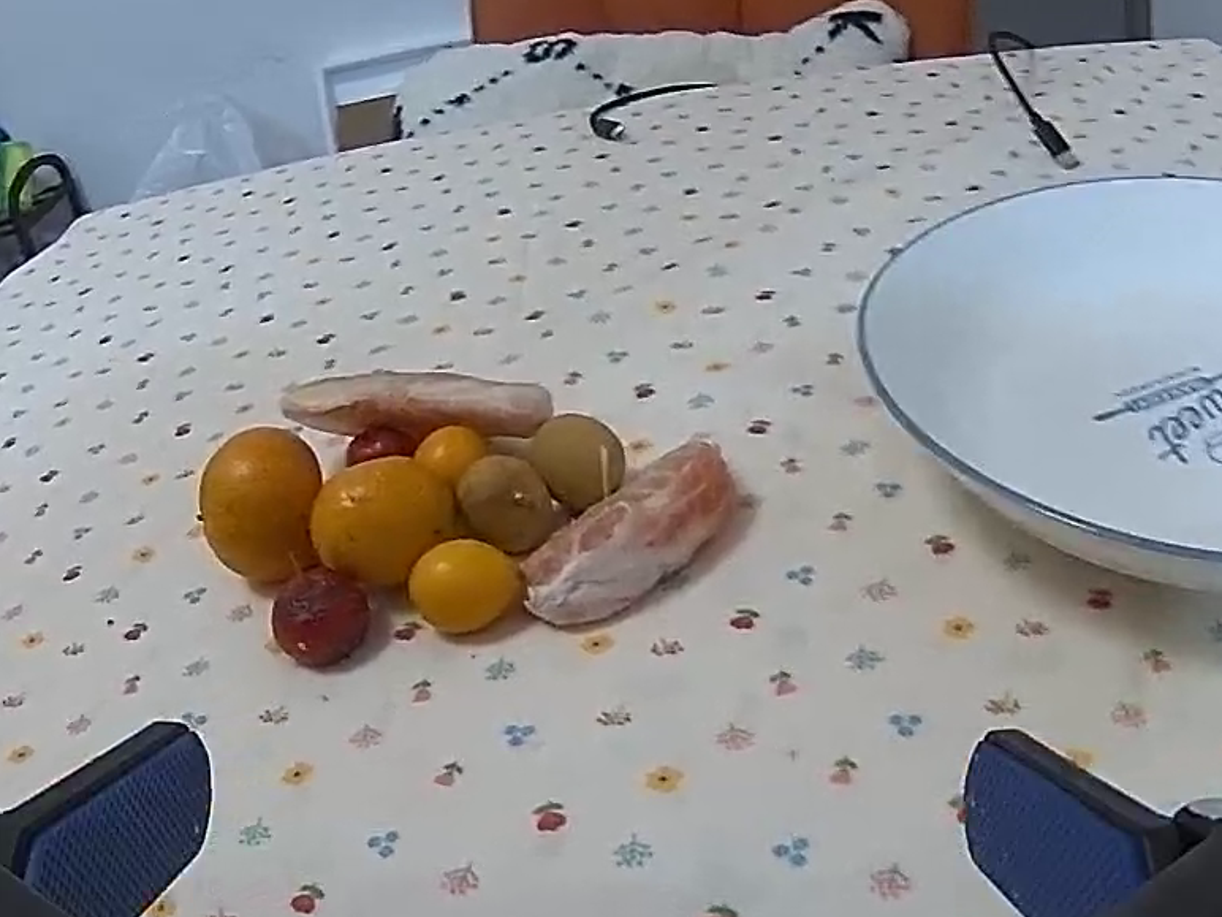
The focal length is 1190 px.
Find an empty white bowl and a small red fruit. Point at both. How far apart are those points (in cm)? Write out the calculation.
Empty white bowl: at (1206, 374), depth ≈ 32.9 cm
Small red fruit: at (320, 616), depth ≈ 30.0 cm
Difference in the image plane ≈ 26.9 cm
Depth difference = 32.9 - 30.0 = 2.9 cm
Distance = sqrt(difference in the image plane^2 + depth difference^2) = sqrt(26.9^2 + 2.9^2) = 27.1 cm
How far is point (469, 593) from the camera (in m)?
0.30
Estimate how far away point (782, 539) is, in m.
0.32
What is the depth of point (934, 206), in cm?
47.5
